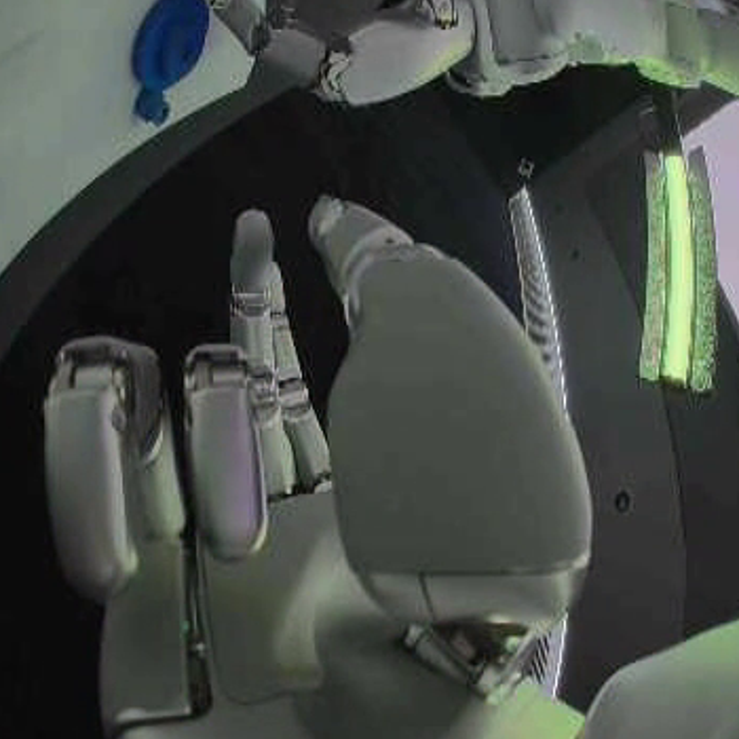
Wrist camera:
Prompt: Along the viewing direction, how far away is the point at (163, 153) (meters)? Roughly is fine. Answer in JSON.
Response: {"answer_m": 0.20}

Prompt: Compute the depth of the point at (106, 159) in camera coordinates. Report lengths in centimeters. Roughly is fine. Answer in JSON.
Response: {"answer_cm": 12}

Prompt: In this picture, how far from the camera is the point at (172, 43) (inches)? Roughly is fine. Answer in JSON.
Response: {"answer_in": 4}

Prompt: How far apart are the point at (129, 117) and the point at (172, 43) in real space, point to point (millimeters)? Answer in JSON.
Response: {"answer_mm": 60}

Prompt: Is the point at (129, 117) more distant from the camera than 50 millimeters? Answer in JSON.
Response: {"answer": true}

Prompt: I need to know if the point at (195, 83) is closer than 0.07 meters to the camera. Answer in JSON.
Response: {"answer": false}

